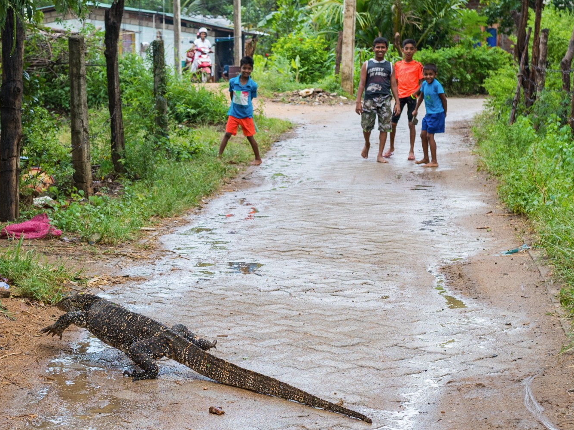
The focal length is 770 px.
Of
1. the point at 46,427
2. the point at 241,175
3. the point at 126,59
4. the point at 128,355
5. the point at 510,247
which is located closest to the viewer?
the point at 46,427

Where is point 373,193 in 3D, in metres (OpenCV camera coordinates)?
(1.25, -0.31, 11.09)

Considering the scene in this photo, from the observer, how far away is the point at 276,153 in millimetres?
15087

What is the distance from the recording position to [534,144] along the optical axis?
10.9m

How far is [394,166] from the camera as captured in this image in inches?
519

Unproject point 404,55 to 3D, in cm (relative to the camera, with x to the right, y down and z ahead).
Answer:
(199, -270, 1307)

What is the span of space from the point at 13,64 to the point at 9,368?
443cm

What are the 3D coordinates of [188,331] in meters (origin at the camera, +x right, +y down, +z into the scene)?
(-0.69, 0.81, 5.37)

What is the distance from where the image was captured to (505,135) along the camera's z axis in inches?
526

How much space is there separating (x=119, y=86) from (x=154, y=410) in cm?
776

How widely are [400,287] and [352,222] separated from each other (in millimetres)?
2632

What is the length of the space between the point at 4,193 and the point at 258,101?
13449mm

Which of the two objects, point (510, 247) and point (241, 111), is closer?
point (510, 247)

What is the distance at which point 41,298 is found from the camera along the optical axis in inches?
253

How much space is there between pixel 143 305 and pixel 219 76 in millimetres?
33558

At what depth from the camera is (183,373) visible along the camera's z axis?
513cm

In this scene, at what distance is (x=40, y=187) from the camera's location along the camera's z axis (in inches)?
401

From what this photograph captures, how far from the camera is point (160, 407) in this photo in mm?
4543

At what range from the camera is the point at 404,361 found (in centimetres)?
527

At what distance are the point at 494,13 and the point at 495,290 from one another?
954 inches

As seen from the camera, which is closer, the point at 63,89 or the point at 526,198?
the point at 526,198

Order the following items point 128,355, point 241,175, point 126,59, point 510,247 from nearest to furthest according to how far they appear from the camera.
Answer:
point 128,355 → point 510,247 → point 241,175 → point 126,59

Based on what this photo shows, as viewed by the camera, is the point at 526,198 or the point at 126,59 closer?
the point at 526,198
